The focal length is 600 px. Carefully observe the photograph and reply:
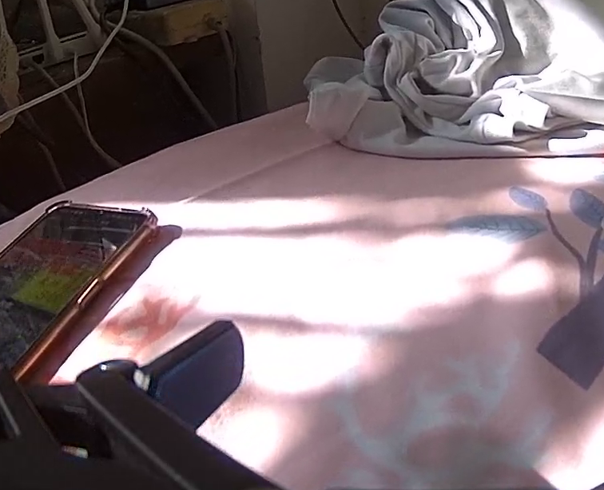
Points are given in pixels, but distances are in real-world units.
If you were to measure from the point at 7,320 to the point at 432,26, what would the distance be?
313 mm

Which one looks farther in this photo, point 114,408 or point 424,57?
point 424,57

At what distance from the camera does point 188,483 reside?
71mm

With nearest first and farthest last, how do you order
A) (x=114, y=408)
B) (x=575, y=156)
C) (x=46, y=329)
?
(x=114, y=408)
(x=46, y=329)
(x=575, y=156)

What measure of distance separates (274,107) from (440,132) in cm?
30.0

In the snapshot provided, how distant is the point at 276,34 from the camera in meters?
0.582

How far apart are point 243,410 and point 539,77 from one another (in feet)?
0.930

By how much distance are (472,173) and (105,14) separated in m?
0.443

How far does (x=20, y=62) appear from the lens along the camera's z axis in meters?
0.504

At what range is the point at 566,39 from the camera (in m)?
0.356

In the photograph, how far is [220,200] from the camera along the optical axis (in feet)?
1.024

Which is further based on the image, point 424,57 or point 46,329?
point 424,57

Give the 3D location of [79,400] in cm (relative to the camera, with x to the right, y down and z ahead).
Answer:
(-3.8, 2.6, 9.4)

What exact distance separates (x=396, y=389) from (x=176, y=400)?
9.1cm

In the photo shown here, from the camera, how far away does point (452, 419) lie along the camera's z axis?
0.553 ft

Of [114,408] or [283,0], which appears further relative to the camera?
[283,0]

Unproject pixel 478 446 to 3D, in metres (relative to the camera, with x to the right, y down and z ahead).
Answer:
(0.048, 0.058, 0.158)

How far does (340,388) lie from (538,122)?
0.206 metres

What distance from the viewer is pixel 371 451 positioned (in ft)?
0.540

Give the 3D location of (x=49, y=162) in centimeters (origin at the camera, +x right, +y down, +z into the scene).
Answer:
(-23.4, -6.8, 50.7)

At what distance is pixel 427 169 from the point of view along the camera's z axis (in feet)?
1.037

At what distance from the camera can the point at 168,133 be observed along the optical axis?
0.578m

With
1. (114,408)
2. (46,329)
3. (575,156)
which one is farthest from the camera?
(575,156)
